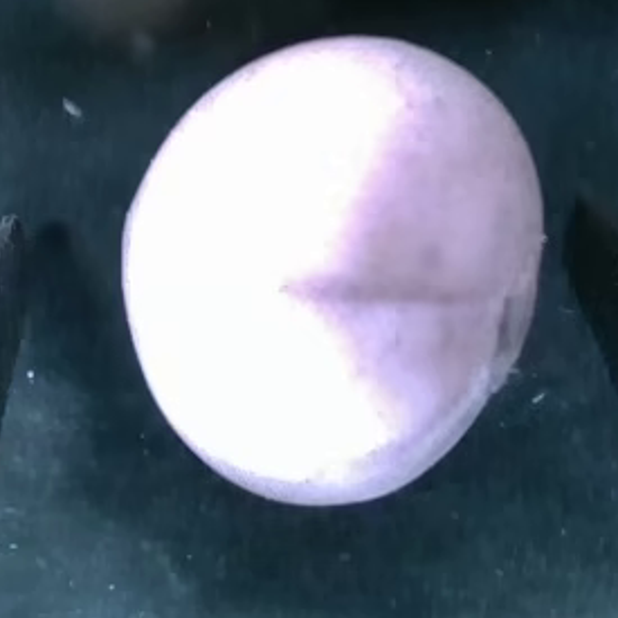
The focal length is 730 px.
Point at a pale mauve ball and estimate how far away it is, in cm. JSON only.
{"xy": [333, 232], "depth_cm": 8.5}
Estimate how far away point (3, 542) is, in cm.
15.3
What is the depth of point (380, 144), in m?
0.087
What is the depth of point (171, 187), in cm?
9.8
